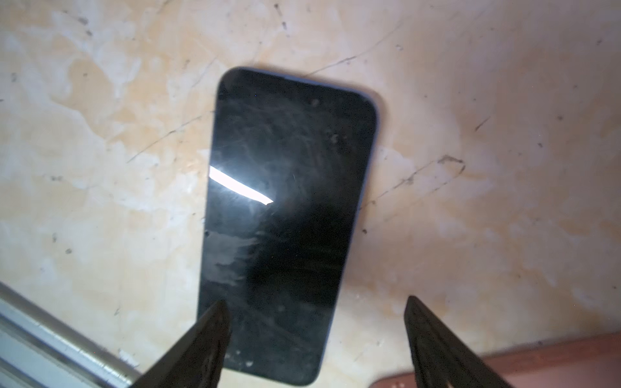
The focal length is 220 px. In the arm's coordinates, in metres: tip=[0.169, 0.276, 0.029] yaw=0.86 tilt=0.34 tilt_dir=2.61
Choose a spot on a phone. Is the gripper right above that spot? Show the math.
Phone: at (296, 128)
Where the gripper would land: (314, 291)
Error right in the picture ≈ -0.008 m
Error up in the picture ≈ 0.075 m
Picture right, in the arm's axes = (cos(yaw), sin(yaw)) = (cos(0.86), sin(0.86)) = (0.652, 0.758)
Picture up, in the arm's axes = (-sin(yaw), cos(yaw)) = (-0.758, 0.652)
Move = error right · picture right + error up · picture up = -0.008 · (0.652, 0.758) + 0.075 · (-0.758, 0.652) = (-0.062, 0.043) m
Target = tip + move = (0.169, 0.276) + (-0.062, 0.043) = (0.107, 0.319) m
Length of the move = √((-0.062)² + 0.043²) = 0.075 m
Lined up (within 0.02 m)? 0.075 ≥ 0.02, so no
